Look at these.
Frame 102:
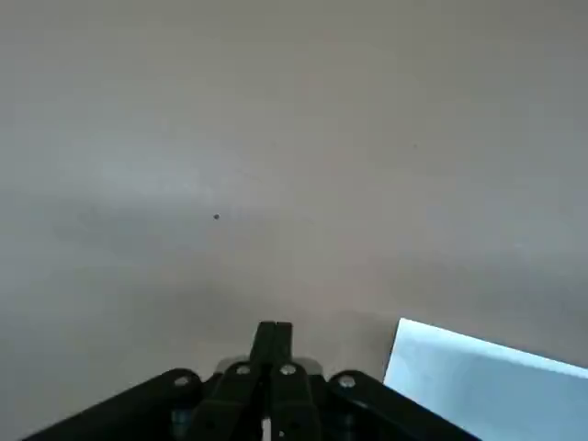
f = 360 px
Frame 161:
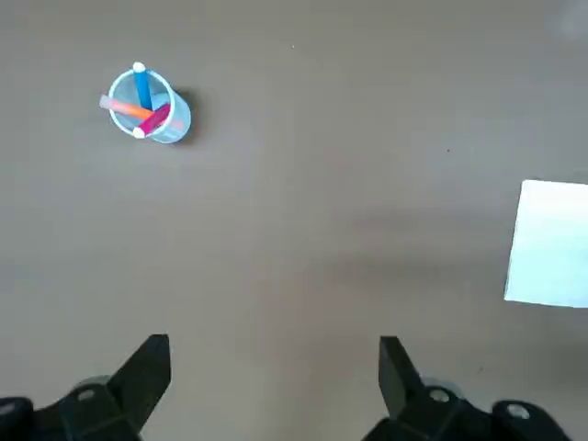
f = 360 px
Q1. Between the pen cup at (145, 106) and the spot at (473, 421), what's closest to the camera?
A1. That's the spot at (473, 421).

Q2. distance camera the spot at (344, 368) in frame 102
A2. Around 232 millimeters.

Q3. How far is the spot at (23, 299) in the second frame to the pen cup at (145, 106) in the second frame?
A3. About 408 millimeters apart.

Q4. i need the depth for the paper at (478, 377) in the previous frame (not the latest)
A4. It's roughly 218 millimeters from the lens.

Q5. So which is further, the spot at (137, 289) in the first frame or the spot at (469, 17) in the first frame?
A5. The farther one is the spot at (137, 289) in the first frame.

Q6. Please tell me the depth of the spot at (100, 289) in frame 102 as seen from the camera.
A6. I'd say 262 millimeters.

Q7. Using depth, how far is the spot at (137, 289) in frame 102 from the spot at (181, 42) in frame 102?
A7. Approximately 181 millimeters.

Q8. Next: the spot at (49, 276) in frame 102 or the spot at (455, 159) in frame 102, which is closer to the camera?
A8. The spot at (455, 159) in frame 102 is closest.

